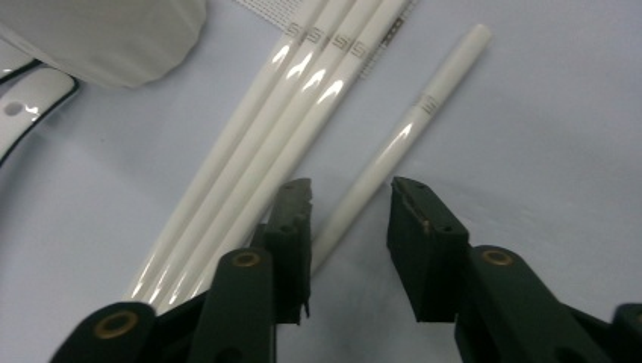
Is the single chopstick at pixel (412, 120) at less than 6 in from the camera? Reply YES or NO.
YES.
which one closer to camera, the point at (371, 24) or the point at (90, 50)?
The point at (90, 50).
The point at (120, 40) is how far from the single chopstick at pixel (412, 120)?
3.7 in.
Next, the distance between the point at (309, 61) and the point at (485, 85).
2.4 in.
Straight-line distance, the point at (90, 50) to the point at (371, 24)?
3.4 in.
